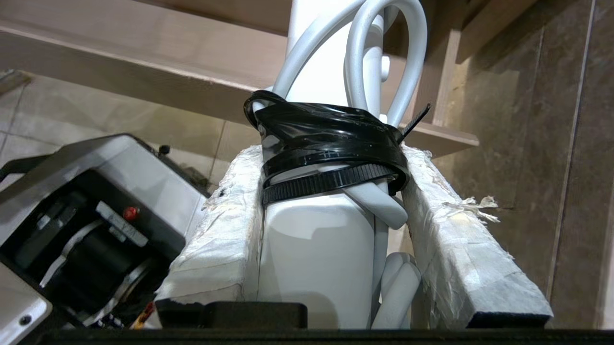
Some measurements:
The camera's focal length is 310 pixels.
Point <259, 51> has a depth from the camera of 642 millimetres.
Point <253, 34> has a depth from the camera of 644 millimetres.
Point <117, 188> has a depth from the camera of 624 millimetres.
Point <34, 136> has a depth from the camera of 867 millimetres.
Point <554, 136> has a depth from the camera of 396 millimetres.
